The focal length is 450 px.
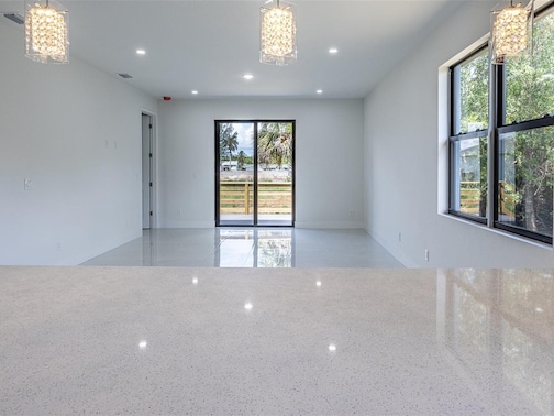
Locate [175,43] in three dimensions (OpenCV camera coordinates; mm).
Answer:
(-1186, -1919, 5261)

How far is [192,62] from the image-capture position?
6151 mm

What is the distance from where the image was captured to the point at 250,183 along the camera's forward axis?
9.59m

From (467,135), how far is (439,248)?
4.01ft

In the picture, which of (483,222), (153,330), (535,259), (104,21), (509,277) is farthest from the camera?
(104,21)

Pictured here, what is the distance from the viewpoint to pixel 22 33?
4823 mm

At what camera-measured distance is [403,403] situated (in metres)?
0.62

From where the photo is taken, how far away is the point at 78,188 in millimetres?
6065

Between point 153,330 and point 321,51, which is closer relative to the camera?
point 153,330

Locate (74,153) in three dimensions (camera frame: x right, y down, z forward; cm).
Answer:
(-267, -72, 595)

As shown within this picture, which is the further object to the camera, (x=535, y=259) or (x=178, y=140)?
(x=178, y=140)

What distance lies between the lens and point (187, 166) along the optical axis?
9.45 m

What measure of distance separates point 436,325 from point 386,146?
646cm

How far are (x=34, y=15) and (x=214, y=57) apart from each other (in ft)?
12.5

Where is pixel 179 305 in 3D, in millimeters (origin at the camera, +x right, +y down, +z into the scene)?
(-235, 235, 1089)

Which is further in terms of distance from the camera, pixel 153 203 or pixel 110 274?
pixel 153 203

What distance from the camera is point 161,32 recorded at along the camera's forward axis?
15.9 ft

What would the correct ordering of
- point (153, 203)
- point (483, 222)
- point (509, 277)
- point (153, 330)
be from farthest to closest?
point (153, 203) → point (483, 222) → point (509, 277) → point (153, 330)

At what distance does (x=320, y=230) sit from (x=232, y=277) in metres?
7.75

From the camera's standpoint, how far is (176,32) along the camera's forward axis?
4.85 metres

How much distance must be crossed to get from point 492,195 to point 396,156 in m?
3.02

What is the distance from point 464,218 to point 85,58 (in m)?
5.12

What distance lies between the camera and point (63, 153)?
223 inches
